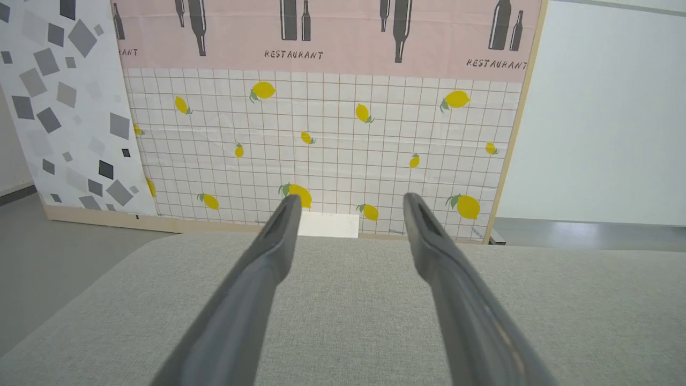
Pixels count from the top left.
The distance from the camera to the table at column 349, row 311 comes out to 0.275 m.
In the real scene, the table at column 349, row 311 and the surface at column 51, row 113 are separated by 1.262 m, point to point.
In this image, the depth of the surface at column 51, row 113 is roughly 0.878 m.
The picture puts the surface at column 388, row 295 at a depth of 0.298 m.
Out of the surface at column 253, row 259 and the surface at column 254, row 28, the one further from the camera is the surface at column 254, row 28.
From the camera's viewpoint, the closer of the surface at column 464, row 163 and the surface at column 582, row 233 is the surface at column 464, row 163.
The picture puts the surface at column 583, row 169 at a depth of 0.977 m.
